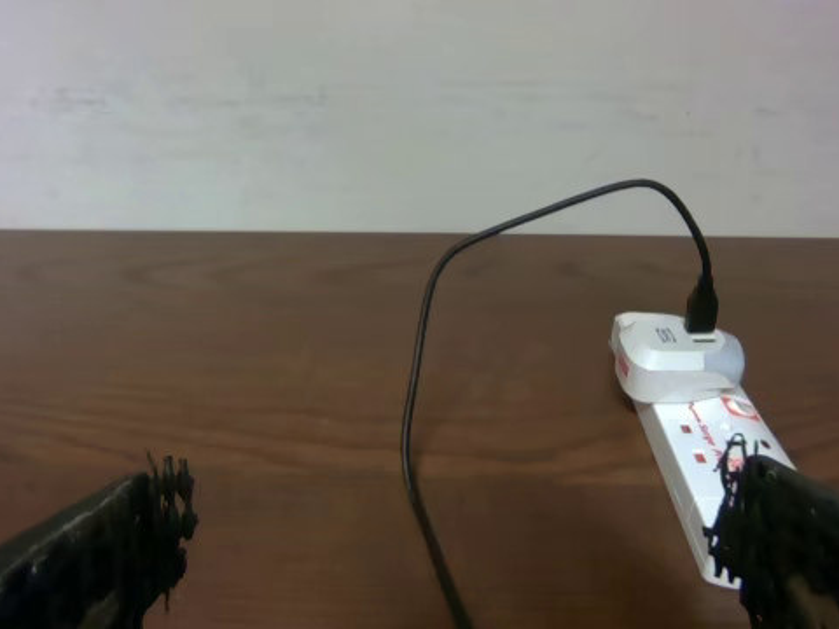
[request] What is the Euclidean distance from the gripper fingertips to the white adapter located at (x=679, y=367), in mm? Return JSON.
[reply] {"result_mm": 269}
